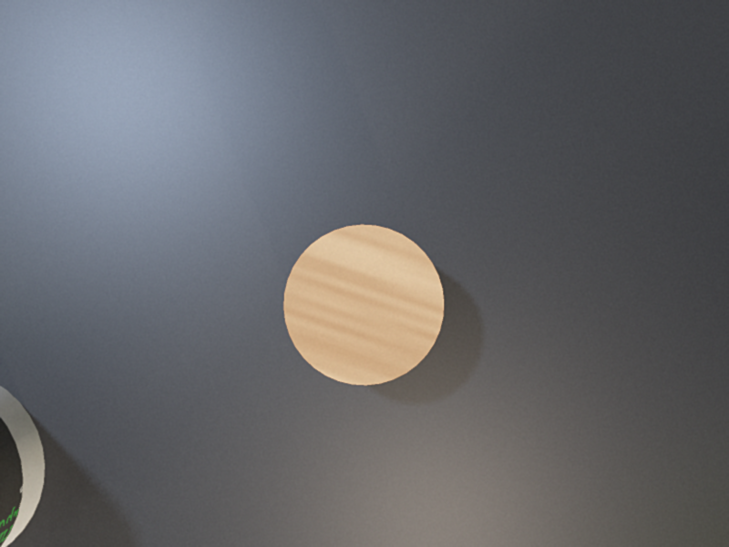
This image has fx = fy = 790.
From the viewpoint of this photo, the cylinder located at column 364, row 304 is 0.20 metres away.
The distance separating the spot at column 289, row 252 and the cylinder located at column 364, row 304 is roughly 0.05 metres.
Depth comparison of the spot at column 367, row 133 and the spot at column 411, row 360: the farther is the spot at column 367, row 133.
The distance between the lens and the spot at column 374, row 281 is 0.20 metres.
